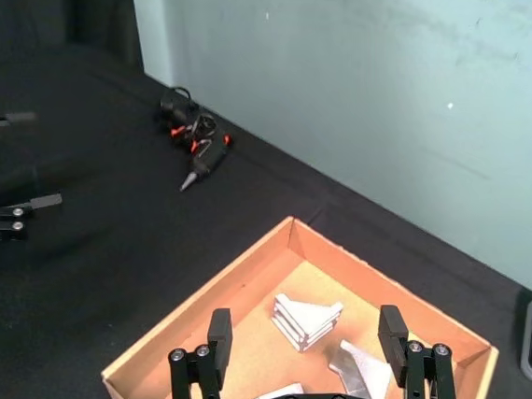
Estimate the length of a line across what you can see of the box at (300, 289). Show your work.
Real span ≈ 13.6 cm
Edge pixels: (300, 221), (300, 381)
Apparent span = 381 − 221 = 160 px
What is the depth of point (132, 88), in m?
0.57
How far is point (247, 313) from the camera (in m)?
0.31
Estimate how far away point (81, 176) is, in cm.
40.7
